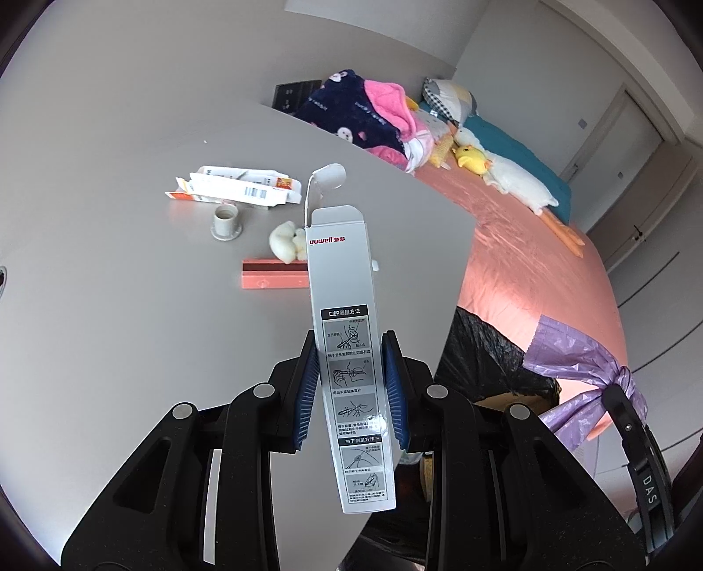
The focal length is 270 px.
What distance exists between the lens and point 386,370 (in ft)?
0.34

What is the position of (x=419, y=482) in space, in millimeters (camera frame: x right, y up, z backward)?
(126, -382, -395)

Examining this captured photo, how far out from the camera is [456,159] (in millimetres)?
1353

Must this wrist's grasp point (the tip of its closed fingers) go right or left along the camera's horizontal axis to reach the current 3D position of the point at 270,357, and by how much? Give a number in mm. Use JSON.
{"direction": "left", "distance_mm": 65}

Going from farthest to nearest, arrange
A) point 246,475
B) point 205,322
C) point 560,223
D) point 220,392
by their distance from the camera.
point 560,223 → point 205,322 → point 220,392 → point 246,475

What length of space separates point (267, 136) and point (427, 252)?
313 mm

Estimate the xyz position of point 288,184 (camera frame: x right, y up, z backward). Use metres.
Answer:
(-0.074, 0.109, -0.293)

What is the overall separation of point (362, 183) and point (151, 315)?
1.042 feet

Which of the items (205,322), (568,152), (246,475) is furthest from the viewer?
(568,152)

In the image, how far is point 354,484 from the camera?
0.321ft

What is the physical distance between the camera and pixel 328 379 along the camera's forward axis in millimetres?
105

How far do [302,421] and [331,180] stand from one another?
0.11 metres

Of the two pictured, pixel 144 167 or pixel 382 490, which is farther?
pixel 144 167

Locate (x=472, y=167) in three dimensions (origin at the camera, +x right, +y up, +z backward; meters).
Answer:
(0.653, 0.611, -1.288)

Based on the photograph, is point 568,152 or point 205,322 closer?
point 205,322

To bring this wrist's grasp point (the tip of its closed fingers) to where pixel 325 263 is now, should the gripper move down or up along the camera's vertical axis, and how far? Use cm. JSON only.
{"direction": "up", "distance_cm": 4.1}

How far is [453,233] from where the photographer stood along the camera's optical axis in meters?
0.38

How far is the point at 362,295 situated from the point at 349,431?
0.191 feet

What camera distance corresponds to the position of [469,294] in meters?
0.87

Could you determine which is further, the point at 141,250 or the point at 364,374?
the point at 141,250

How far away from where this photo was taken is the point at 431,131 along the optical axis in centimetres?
123.4

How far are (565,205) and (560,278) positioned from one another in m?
0.84

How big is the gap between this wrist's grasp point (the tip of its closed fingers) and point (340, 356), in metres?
0.03

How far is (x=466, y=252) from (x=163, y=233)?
0.38m

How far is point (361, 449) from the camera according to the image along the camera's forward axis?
10.0cm

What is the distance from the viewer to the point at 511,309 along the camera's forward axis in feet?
2.75

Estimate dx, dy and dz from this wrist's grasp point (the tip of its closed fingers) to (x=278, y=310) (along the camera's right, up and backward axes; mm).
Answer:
(-63, 8, -96)
